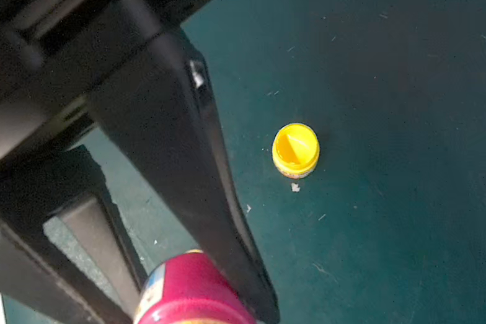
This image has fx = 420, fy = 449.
width of the yellow container at [295, 145] in inches? Number only.
Answer: 1.3
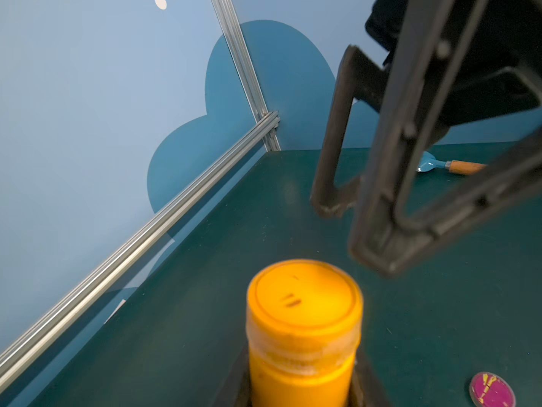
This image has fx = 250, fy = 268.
width of the orange lid at [305, 298] in inches? Number only.
Answer: 1.1
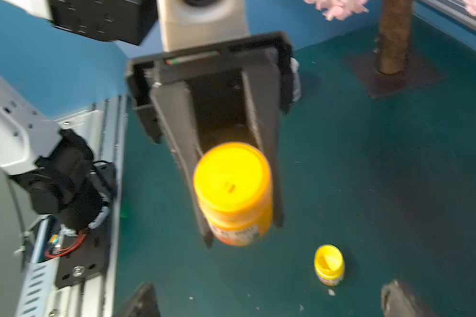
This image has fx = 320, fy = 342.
width of the orange-yellow paint pot at [233, 188] in inches? Number only.
Answer: 1.2
